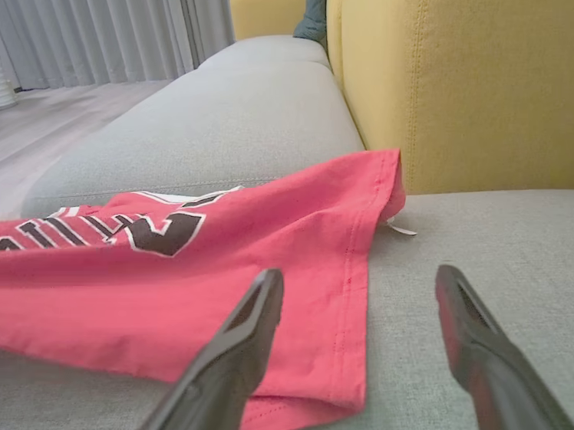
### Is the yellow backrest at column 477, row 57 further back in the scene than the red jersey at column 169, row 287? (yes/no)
Yes.

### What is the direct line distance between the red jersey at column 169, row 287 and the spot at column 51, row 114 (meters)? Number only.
2.988

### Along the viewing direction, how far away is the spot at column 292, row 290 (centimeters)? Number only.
25.6

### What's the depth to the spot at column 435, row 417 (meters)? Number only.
0.171

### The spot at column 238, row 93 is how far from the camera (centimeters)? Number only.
97.7

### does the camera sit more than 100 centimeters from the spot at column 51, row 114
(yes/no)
Yes.

